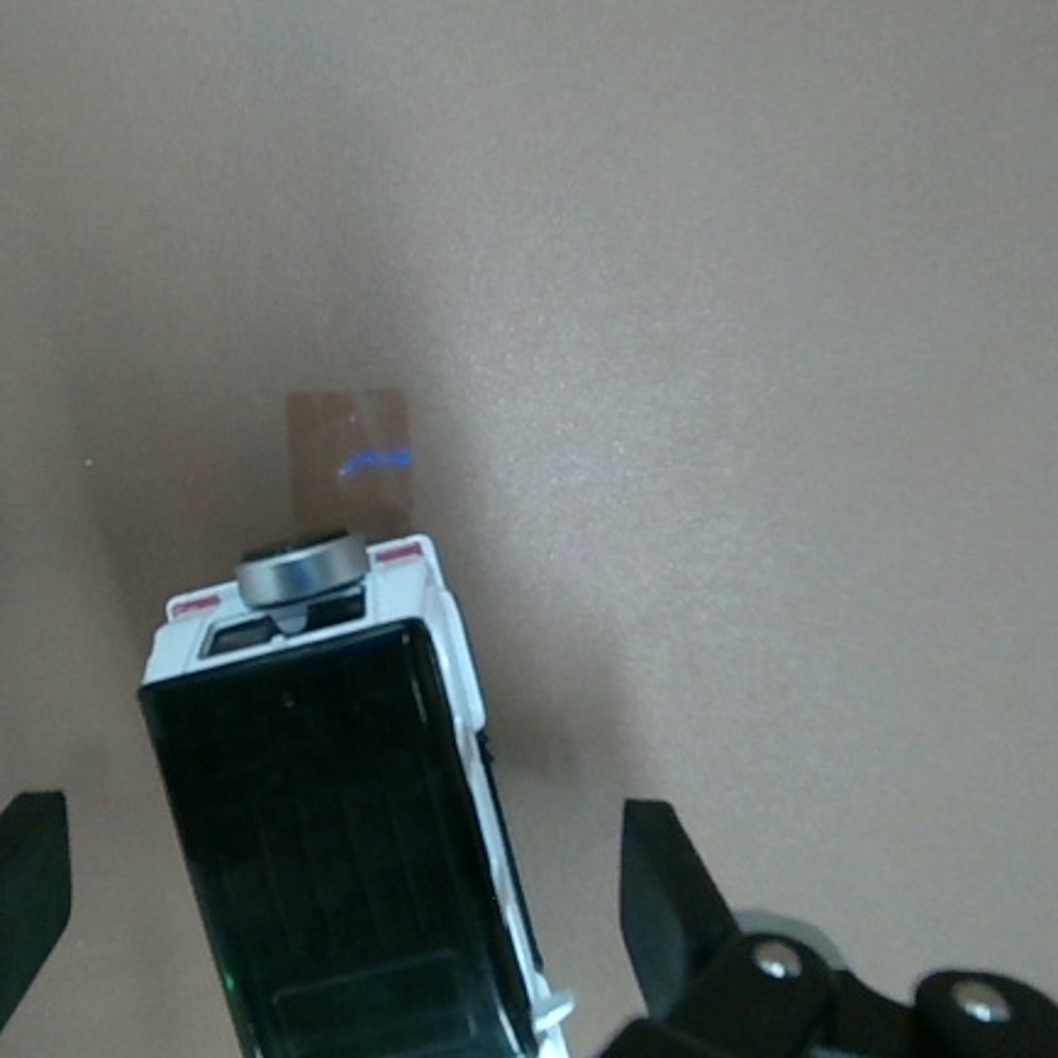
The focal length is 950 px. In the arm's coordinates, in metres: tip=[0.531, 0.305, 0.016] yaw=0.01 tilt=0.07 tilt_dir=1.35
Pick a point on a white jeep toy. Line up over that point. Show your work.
White jeep toy: pixel (349, 830)
Spot straight below the gripper: (353, 822)
Gap right in the picture: about 0.000 m
Gap up in the picture: about 0.012 m
Picture right, in the arm's axes = (cos(yaw), sin(yaw)) = (cos(0.01), sin(0.01)) = (1.000, 0.010)
Picture up, in the arm's axes = (-sin(yaw), cos(yaw)) = (-0.010, 1.000)
Move = gap right * picture right + gap up * picture up = 0.000 * (1.000, 0.010) + 0.012 * (-0.010, 1.000) = (0.000, 0.012) m
New position = tip + move = (0.531, 0.305) + (0.000, 0.012) = (0.531, 0.317) m
Distance to move = sqrt(0.000^2 + 0.012^2) = 0.012 m
Lined up before moving (within 0.02 m)? 0.012 < 0.02, so yes
